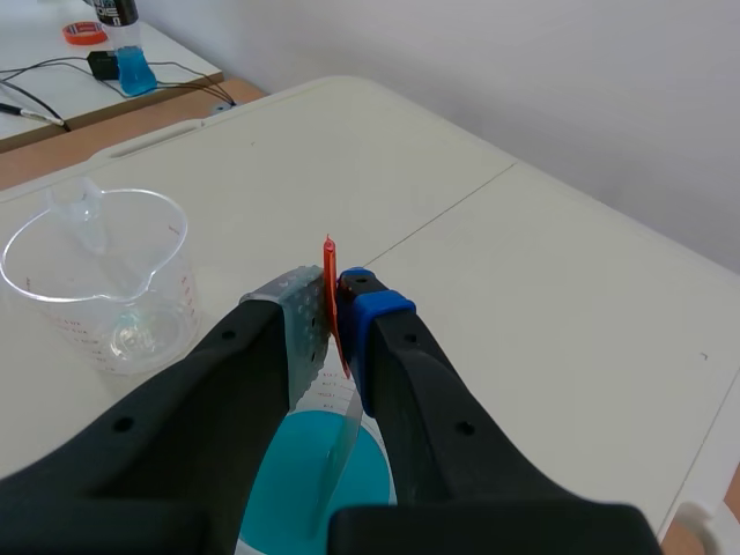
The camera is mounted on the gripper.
<question>Give me the depth of the surface at (167,460). Measure in mm. Reply in plain English.</question>
<answer>Its depth is about 64 mm.</answer>
<question>What's farther from the viewpoint: the surface at (303,230) or the surface at (91,134)? Reply in plain English.</question>
<answer>The surface at (91,134) is deeper.</answer>
<question>the camera and the surface at (294,195) more than 200 mm apart? (Y/N)</question>
<answer>Y.</answer>
<question>Let me know the depth of the surface at (365,294). Measure in mm. Reply in plain English.</question>
<answer>It's 108 mm away.</answer>
<question>Which is closer: the surface at (101,328), the surface at (653,350)? Reply in plain English.</question>
<answer>The surface at (101,328) is closer.</answer>
<question>How far is the surface at (653,350) located from the surface at (303,230)? Measure in mm. Reply in plain English.</question>
<answer>It's about 288 mm.</answer>
<question>How much is the distance from the surface at (167,460) to the surface at (101,328)? Measure in mm. Reply in plain English.</question>
<answer>Roughly 210 mm.</answer>
